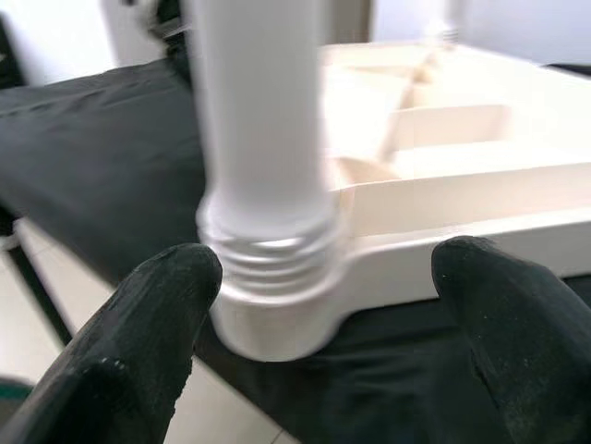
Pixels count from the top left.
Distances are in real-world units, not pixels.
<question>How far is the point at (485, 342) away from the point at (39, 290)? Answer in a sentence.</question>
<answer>The direct distance between the point at (485, 342) and the point at (39, 290) works out to 764 mm.</answer>
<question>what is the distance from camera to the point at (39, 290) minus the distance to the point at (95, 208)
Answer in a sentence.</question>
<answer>From the viewpoint, the point at (39, 290) is farther than the point at (95, 208) by approximately 357 mm.</answer>
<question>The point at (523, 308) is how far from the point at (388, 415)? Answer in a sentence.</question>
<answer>A string stretched from the point at (388, 415) to the point at (523, 308) would measure 103 mm.</answer>
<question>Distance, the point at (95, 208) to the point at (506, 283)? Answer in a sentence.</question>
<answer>As the crow flies, the point at (95, 208) to the point at (506, 283) is 302 mm.</answer>
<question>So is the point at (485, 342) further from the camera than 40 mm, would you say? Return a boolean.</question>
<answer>true</answer>
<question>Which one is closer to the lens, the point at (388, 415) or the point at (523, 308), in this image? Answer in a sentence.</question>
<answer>Between the point at (388, 415) and the point at (523, 308), the one closer to the camera is the point at (523, 308).</answer>
